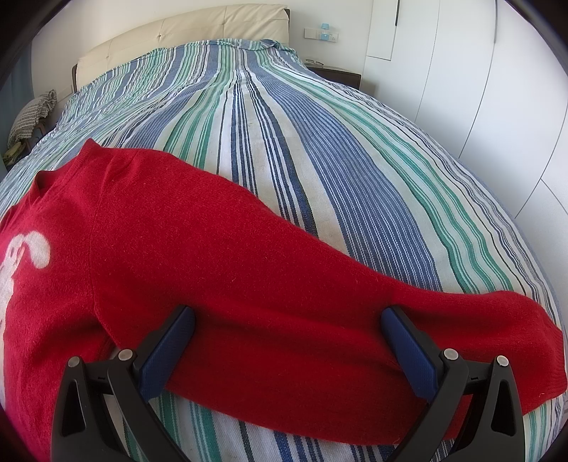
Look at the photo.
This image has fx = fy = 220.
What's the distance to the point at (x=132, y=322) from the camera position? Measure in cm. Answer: 8.6
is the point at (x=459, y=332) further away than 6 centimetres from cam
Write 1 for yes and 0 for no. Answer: 1
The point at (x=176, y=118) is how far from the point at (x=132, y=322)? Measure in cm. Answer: 27.9
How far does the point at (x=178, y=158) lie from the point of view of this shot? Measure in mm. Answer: 170
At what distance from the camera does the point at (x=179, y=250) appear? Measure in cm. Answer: 10.3
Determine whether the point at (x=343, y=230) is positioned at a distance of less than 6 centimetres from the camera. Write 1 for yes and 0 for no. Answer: 0
